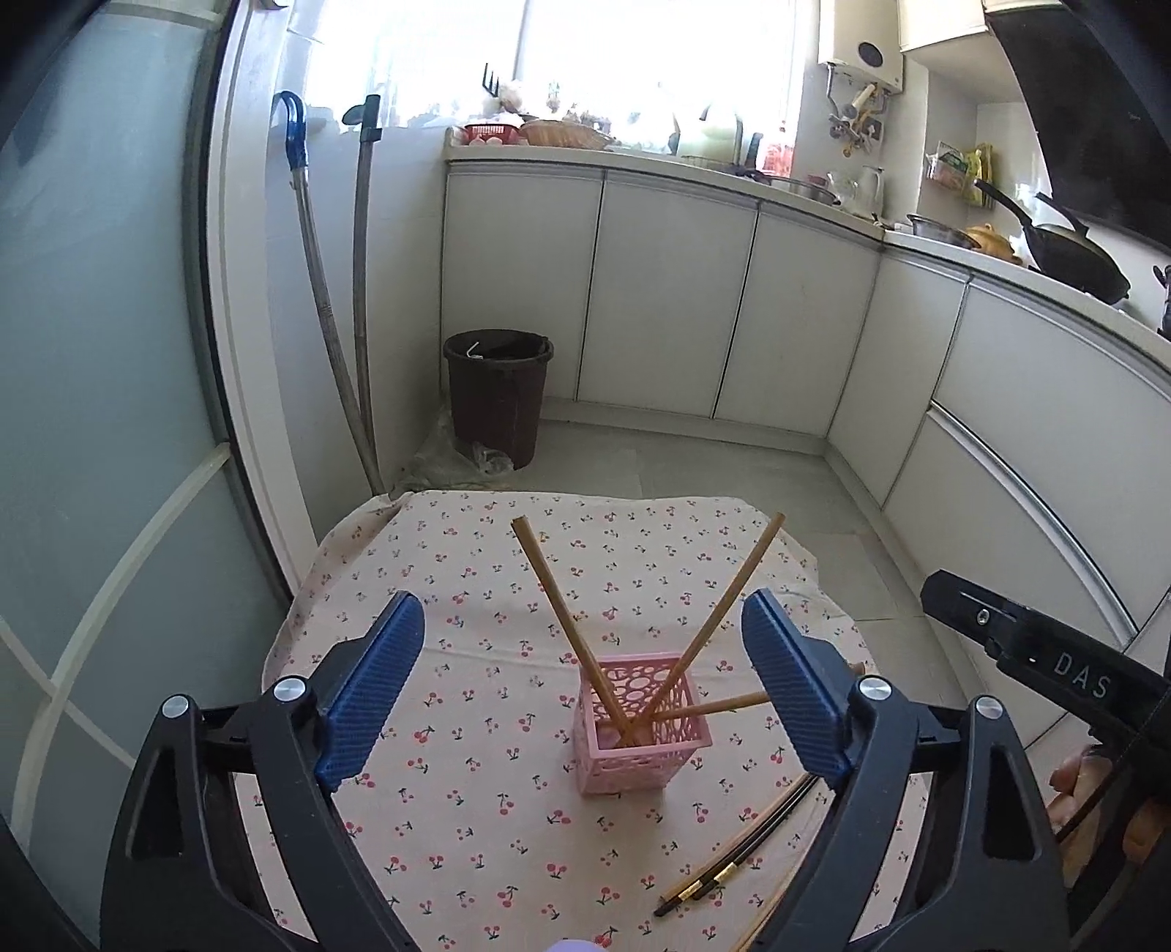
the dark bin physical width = 22 centimetres.
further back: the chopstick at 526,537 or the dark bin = The dark bin.
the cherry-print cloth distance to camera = 25 centimetres.
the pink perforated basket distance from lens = 25 centimetres.
